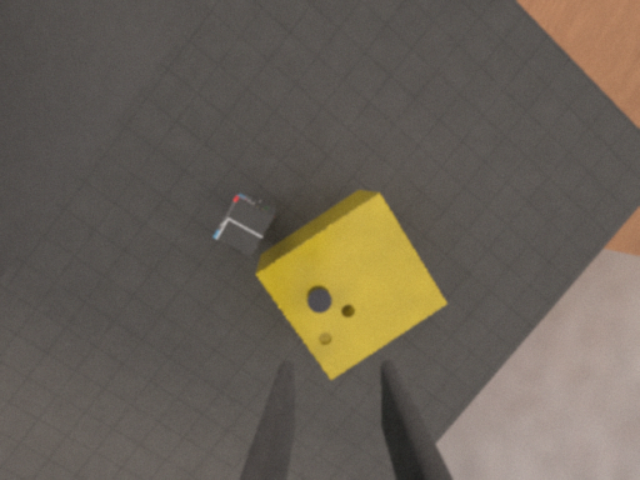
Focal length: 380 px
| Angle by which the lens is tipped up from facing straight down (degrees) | 11 |
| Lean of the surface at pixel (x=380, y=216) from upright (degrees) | 90 |
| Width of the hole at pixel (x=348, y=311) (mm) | 8 |
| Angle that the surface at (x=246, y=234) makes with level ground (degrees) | 0 |
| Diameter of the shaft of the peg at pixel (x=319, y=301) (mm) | 13 |
